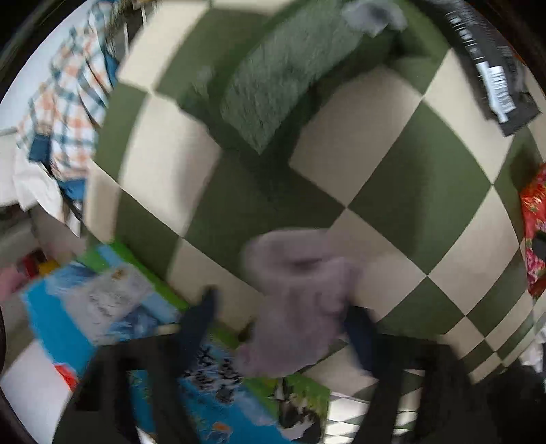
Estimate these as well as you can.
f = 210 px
extra camera distance the spot at pixel (x=333, y=408) compared to the spot at pixel (x=195, y=112): 7.0cm.
extra camera distance the spot at pixel (x=198, y=257) compared to the spot at pixel (x=371, y=357): 5.7cm.
camera proximity the spot at pixel (x=398, y=383) vs the spot at pixel (x=214, y=393): The spot at pixel (x=398, y=383).
distance from the spot at pixel (x=198, y=257) to the spot at pixel (x=229, y=393): 10.5cm.
depth to the spot at pixel (x=229, y=393): 11.9cm.
